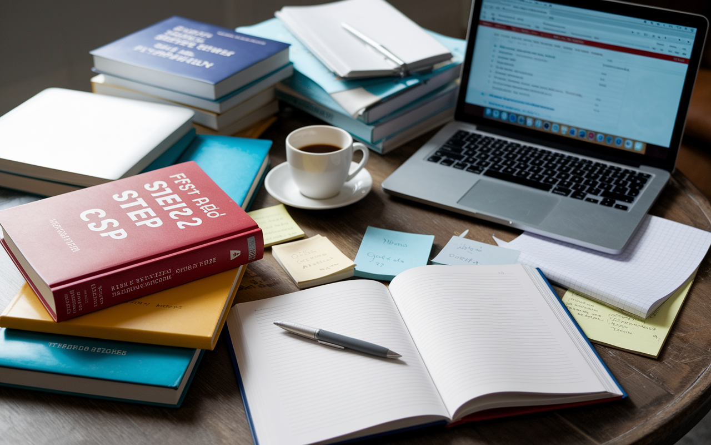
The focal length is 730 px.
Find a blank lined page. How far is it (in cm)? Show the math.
Location: (487, 332)
Edges: (391, 285), (603, 390)
Apparent size = sqrt((603 - 391)**2 + (390 - 285)**2) = 237 px
Actual size ~ 22.8 cm
Depth = focal length * actual size / apparent size = 730 * 22.8 / 237 = 70.2 cm
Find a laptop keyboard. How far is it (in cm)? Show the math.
Location: (542, 169)
Edges: (440, 147), (640, 190)
Apparent size = sqrt((640 - 440)**2 + (190 - 147)**2) = 205 px
Actual size ~ 26.9 cm
Depth = focal length * actual size / apparent size = 730 * 26.9 / 205 = 95.8 cm
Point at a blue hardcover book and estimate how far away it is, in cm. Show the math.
Location: (192, 57)
Edges: (91, 53), (287, 60)
Apparent size = sqrt((287 - 91)**2 + (60 - 53)**2) = 196 px
Actual size ~ 27.7 cm
Depth = focal length * actual size / apparent size = 730 * 27.7 / 196 = 103.2 cm
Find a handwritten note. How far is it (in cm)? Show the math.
Location: (625, 325)
Edges: (575, 320), (673, 323)
Apparent size = sqrt((673 - 575)**2 + (323 - 320)**2) = 98 px
Actual size ~ 10.0 cm
Depth = focal length * actual size / apparent size = 730 * 10.0 / 98 = 74.5 cm
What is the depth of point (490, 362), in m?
0.676
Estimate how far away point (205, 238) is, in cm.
73.5
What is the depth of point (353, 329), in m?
0.712
